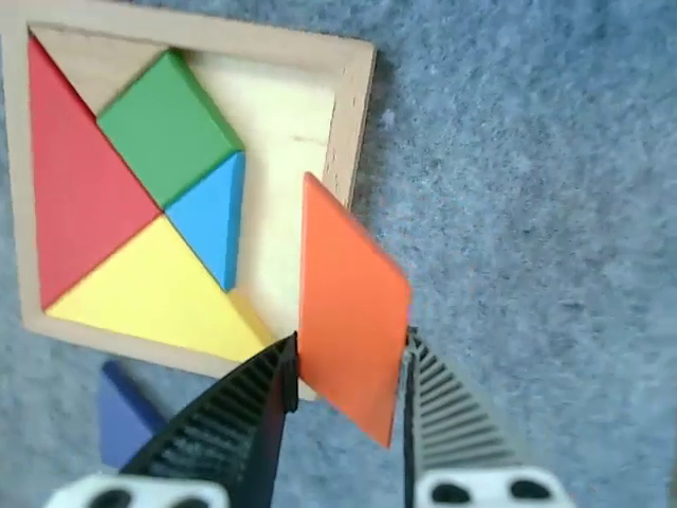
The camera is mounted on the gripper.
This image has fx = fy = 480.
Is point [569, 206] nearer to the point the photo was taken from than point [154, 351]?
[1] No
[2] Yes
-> 2
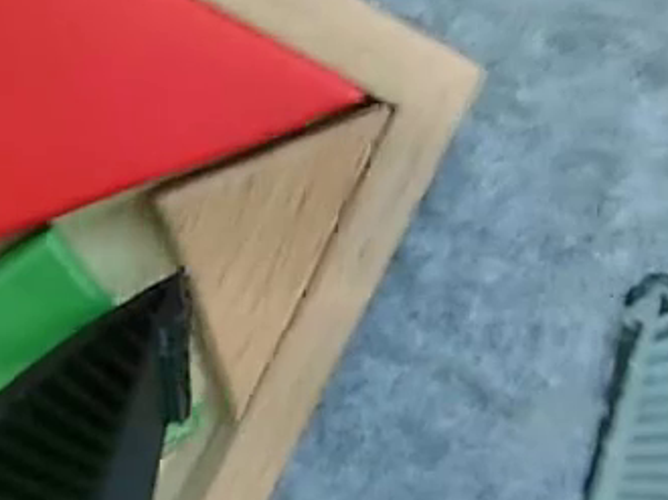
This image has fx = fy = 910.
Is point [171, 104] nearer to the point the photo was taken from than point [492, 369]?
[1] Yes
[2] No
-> 1
